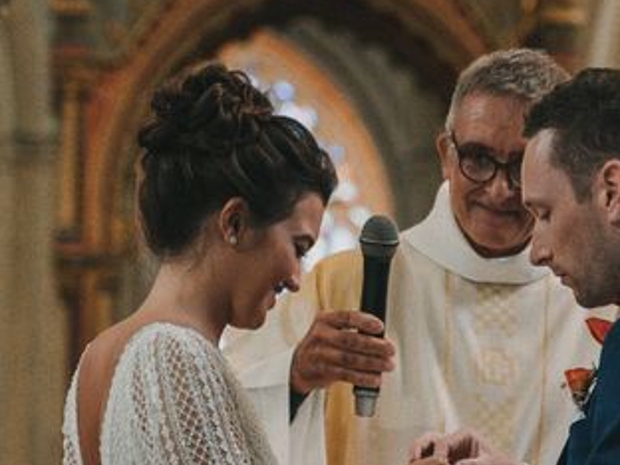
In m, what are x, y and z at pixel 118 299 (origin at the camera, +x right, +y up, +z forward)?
(-1.26, -0.44, 15.10)

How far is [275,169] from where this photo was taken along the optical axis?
3.60 metres

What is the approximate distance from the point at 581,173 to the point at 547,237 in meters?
0.11

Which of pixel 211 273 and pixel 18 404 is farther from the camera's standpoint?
pixel 18 404

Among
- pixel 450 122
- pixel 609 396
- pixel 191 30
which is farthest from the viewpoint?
pixel 191 30

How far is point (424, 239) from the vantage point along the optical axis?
15.9ft

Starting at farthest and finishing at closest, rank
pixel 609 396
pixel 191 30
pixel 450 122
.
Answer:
pixel 191 30 > pixel 450 122 > pixel 609 396

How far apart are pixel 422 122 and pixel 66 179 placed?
8.05 metres

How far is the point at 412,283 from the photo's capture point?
485cm

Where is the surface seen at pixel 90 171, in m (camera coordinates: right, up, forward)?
(-1.42, 0.39, 14.94)

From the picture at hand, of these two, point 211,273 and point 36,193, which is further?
point 36,193

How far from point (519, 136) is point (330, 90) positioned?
19.3 metres

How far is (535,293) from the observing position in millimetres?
4861

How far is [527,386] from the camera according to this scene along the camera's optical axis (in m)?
4.79

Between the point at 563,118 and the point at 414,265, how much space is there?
5.01ft

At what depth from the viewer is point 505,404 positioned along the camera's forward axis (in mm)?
4774

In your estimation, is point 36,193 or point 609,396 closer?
point 609,396

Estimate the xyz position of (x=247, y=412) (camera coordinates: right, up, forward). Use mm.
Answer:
(-96, -276, 3522)

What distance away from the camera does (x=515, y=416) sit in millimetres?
4765

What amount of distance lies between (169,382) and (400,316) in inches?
57.3

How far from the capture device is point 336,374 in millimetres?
4101

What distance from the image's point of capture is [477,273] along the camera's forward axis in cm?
481

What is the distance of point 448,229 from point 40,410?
39.8 feet
